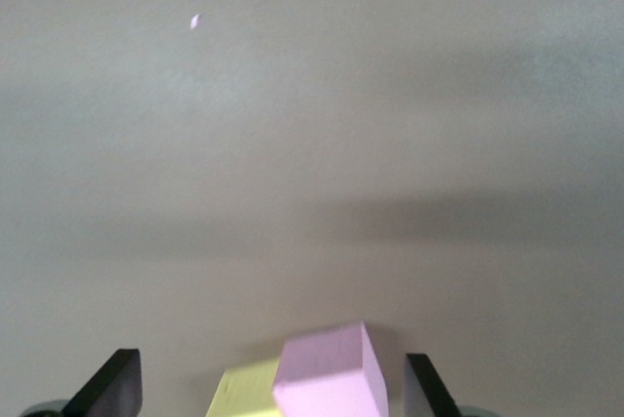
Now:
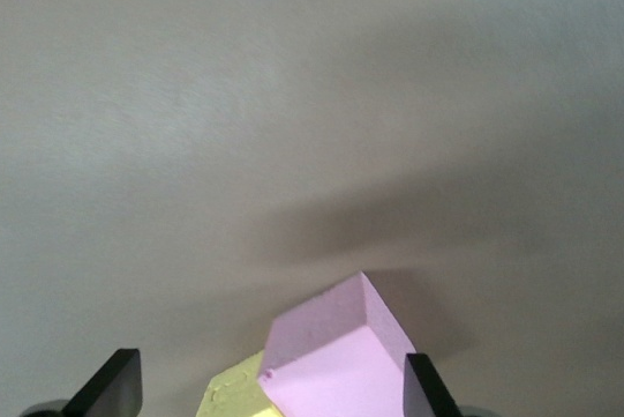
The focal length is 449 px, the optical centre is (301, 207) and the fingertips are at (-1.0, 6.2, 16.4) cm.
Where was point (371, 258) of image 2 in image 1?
[370, 312]
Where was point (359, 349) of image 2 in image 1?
[352, 384]
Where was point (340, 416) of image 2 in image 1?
out of view
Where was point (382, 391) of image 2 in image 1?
out of view
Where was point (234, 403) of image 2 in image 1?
[246, 398]
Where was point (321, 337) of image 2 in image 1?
[325, 368]
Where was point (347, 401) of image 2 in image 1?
out of view
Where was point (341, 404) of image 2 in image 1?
out of view
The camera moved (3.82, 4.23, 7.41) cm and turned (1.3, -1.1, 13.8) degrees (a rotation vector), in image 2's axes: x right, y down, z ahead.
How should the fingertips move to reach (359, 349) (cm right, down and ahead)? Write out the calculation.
In image 1: (352, 384)
Lens distortion: small
Corrected for the turn = (352, 384) rotated by (-1.3, 1.1, -13.8) degrees = (404, 378)
Parallax in x = 404 − 359 = 45 px
Pixels from centre = 404 − 301 = 103 px
Depth = (focal length × move right − pixels from centre × move ahead) ÷ parallax = (449 × 3.82 − 103 × 7.41) ÷ 45 = (1715.18 − 763.23) ÷ 45 = 951.95 ÷ 45 = 21.2 cm
Right of the camera = (x − centre x) × depth ÷ focal length = (359 − 301) × 21.2 ÷ 449 = 2.7 cm
Down from the camera = (y − centre y) × depth ÷ focal length = (349 − 207) × 21.2 ÷ 449 = 6.7 cm
Offset = (right, down, depth) − fingertips = (2.7, 6.7, 21.2) − (-1.0, 6.2, 16.4) = (3.7, 0.5, 4.8) cm
Between the fingers? no
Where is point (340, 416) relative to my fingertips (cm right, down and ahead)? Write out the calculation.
In image 1: out of view, so can't triangulate
Depth ≈ 21.7 cm
Right of the camera = (x − centre x) × depth ÷ focal length = (340 − 301) × 21.7 ÷ 449 = 1.9 cm
Down from the camera = (y − centre y) × depth ÷ focal length = (416 − 207) × 21.7 ÷ 449 = 10.1 cm
Offset = (right, down, depth) − fingertips = (1.9, 10.1, 21.7) − (-1.0, 6.2, 16.4) = (2.9, 3.9, 5.3) cm
Between the fingers? no
